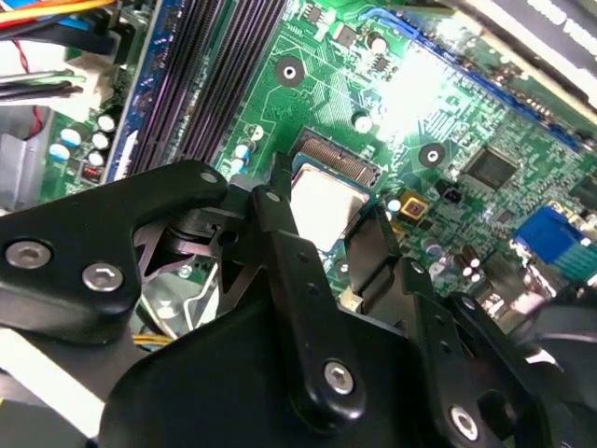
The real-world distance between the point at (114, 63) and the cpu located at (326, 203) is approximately 3.6 in.
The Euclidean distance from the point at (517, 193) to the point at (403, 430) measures 6.1 in.
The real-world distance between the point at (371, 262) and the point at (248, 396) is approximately 3.4 in.
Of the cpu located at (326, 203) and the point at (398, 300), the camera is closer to the point at (398, 300).
